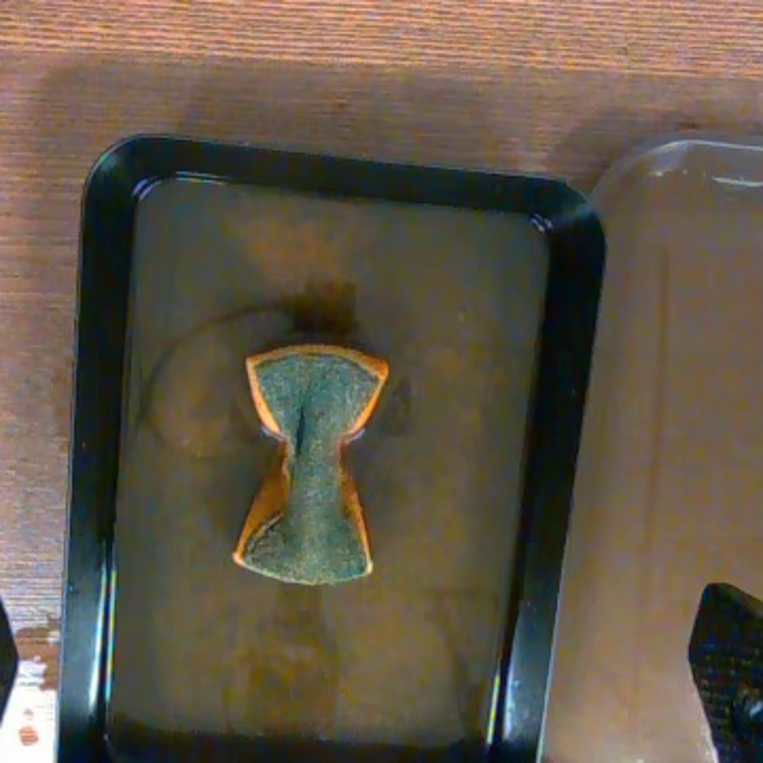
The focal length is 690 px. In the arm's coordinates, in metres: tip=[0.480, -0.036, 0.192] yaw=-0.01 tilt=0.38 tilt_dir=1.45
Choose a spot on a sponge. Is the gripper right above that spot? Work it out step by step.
Sponge: at (316, 382)
Going straight down, the gripper lands at: (335, 437)
Offset right in the image ≈ -0.007 m
Offset up in the image ≈ 0.021 m
Image right, in the arm's axes = (cos(yaw), sin(yaw)) = (cos(-0.01), sin(-0.01)) = (1.000, -0.010)
Image up, in the arm's axes = (-sin(yaw), cos(yaw)) = (0.010, 1.000)
Move = offset right × image right + offset up × image up = -0.007 × (1.000, -0.010) + 0.021 × (0.010, 1.000) = (-0.007, 0.021) m
New position = tip + move = (0.480, -0.036) + (-0.007, 0.021) = (0.473, -0.015) m
Distance to move = √((-0.007)² + 0.021²) = 0.022 m
Lined up (within 0.02 m)? 0.022 ≥ 0.02, so no
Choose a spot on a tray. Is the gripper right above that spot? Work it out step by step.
Tray: at (463, 242)
Going straight down, the gripper lands at: (335, 437)
Offset right in the image ≈ 0.053 m
Offset up in the image ≈ 0.079 m
Image right, in the arm's axes = (cos(yaw), sin(yaw)) = (cos(-0.01), sin(-0.01)) = (1.000, -0.010)
Image up, in the arm's axes = (-sin(yaw), cos(yaw)) = (0.010, 1.000)
Move = offset right × image right + offset up × image up = 0.053 × (1.000, -0.010) + 0.079 × (0.010, 1.000) = (0.054, 0.078) m
New position = tip + move = (0.480, -0.036) + (0.054, 0.078) = (0.534, 0.042) m
Distance to move = √(0.054² + 0.078²) = 0.095 m
Lined up (within 0.02 m)? 0.095 ≥ 0.02, so no
